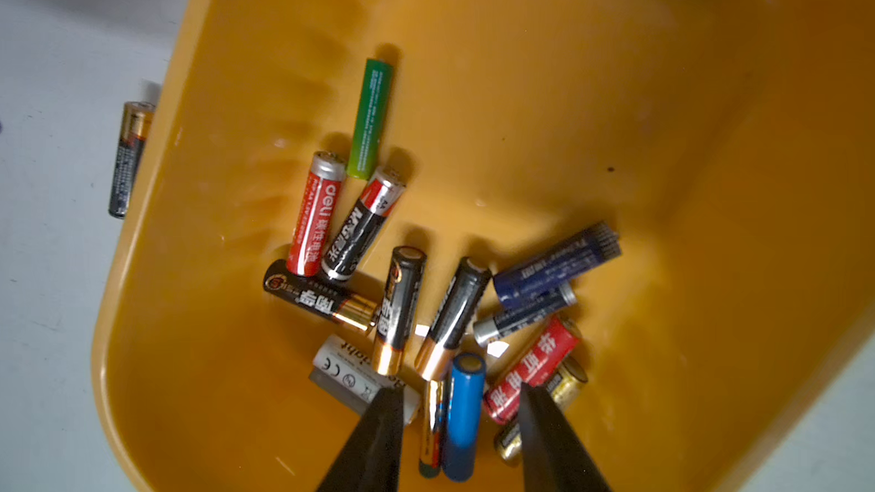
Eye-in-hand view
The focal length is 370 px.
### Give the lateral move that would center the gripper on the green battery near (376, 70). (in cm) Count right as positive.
-3.0

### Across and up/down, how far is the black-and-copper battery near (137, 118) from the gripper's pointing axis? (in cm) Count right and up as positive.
[-13.1, 4.6]

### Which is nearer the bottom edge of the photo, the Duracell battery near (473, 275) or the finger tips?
the finger tips

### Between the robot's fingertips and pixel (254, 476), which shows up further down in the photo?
pixel (254, 476)

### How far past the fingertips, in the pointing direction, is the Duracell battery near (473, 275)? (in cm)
5.2

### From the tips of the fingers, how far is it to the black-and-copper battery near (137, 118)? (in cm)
16.3

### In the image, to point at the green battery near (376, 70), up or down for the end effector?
up

